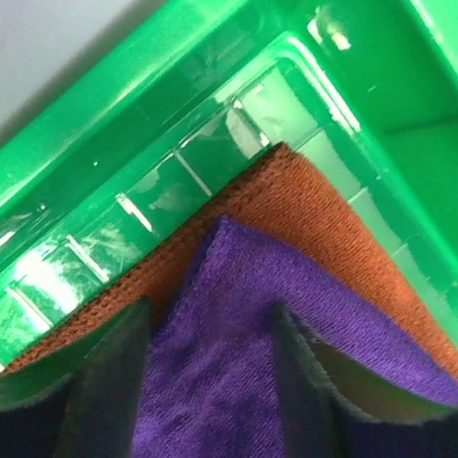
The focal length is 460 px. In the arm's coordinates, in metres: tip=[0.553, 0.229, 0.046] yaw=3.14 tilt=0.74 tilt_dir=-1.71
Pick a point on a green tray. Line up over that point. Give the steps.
Green tray: pixel (438, 151)
Spot straight below the gripper: (209, 311)
Offset right in the picture ≈ 0.066 m
Offset up in the picture ≈ 0.051 m
Picture right, in the arm's axes = (cos(yaw), sin(yaw)) = (cos(3.14), sin(3.14)) = (-1.000, 0.002)
Picture up, in the arm's axes = (-sin(yaw), cos(yaw)) = (-0.002, -1.000)
Move = offset right × picture right + offset up × picture up = 0.066 × (-1.000, 0.002) + 0.051 × (-0.002, -1.000) = (-0.066, -0.051) m
Goal = tip + move = (0.553, 0.229) + (-0.066, -0.051) = (0.487, 0.178) m
Distance to move = √((-0.066)² + (-0.051)²) = 0.083 m
Lined up before moving (within 0.02 m)? 0.083 ≥ 0.02, so no
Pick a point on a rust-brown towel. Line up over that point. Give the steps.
Rust-brown towel: pixel (264, 198)
Spot straight below the gripper: (209, 311)
Offset right in the picture ≈ 0.018 m
Offset up in the picture ≈ 0.037 m
Picture right, in the arm's axes = (cos(yaw), sin(yaw)) = (cos(3.14), sin(3.14)) = (-1.000, 0.002)
Picture up, in the arm's axes = (-sin(yaw), cos(yaw)) = (-0.002, -1.000)
Move = offset right × picture right + offset up × picture up = 0.018 × (-1.000, 0.002) + 0.037 × (-0.002, -1.000) = (-0.018, -0.037) m
Goal = tip + move = (0.553, 0.229) + (-0.018, -0.037) = (0.535, 0.192) m
Distance to move = √((-0.018)² + (-0.037)²) = 0.041 m
Lined up before moving (within 0.02 m)? 0.041 ≥ 0.02, so no
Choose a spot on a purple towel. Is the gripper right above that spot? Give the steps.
Purple towel: pixel (230, 268)
Spot straight below the gripper: (209, 311)
Offset right in the picture ≈ 0.006 m
Offset up in the picture ≈ 0.015 m
Picture right, in the arm's axes = (cos(yaw), sin(yaw)) = (cos(3.14), sin(3.14)) = (-1.000, 0.002)
Picture up, in the arm's axes = (-sin(yaw), cos(yaw)) = (-0.002, -1.000)
Move = offset right × picture right + offset up × picture up = 0.006 × (-1.000, 0.002) + 0.015 × (-0.002, -1.000) = (-0.006, -0.015) m
Goal = tip + move = (0.553, 0.229) + (-0.006, -0.015) = (0.547, 0.214) m
Distance to move = √((-0.006)² + (-0.015)²) = 0.016 m
Lined up (within 0.02 m)? 0.016 < 0.02, so yes
